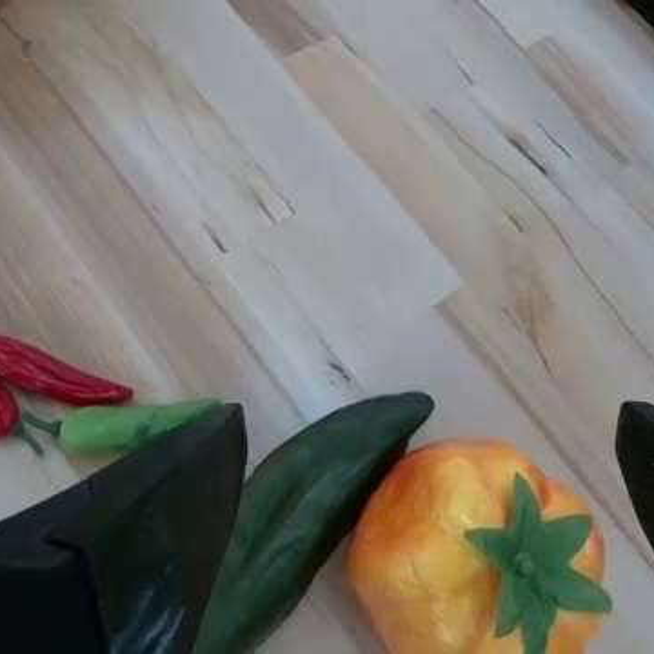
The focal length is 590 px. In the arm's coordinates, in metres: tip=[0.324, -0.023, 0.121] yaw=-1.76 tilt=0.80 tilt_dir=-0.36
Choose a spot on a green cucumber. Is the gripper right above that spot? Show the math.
Green cucumber: at (307, 500)
Where the gripper would land: (362, 504)
Offset right in the picture ≈ -0.018 m
Offset up in the picture ≈ 0.002 m
Picture right, in the arm's axes = (cos(yaw), sin(yaw)) = (cos(-1.76), sin(-1.76)) = (-0.188, -0.982)
Picture up, in the arm's axes = (-sin(yaw), cos(yaw)) = (0.982, -0.188)
Move = offset right × picture right + offset up × picture up = -0.018 × (-0.188, -0.982) + 0.002 × (0.982, -0.188) = (0.005, 0.017) m
Target = tip + move = (0.324, -0.023) + (0.005, 0.017) = (0.329, -0.006) m
Length of the move = √(0.005² + 0.017²) = 0.018 m
Lined up (within 0.02 m)? 0.018 < 0.02, so yes
